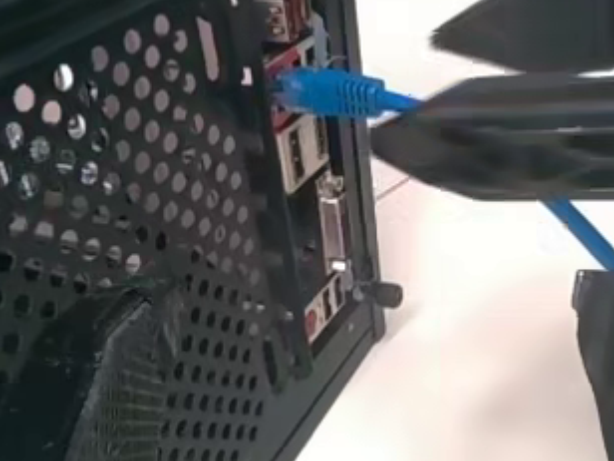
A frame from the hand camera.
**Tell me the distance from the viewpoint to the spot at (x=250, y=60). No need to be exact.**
8 in

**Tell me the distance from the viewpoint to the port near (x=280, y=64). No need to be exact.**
9 in

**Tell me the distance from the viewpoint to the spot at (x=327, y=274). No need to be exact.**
11 in

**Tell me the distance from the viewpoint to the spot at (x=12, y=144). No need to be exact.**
6 in

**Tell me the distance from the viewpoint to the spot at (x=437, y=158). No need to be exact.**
8 in

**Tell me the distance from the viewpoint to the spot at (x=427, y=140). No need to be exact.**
8 in

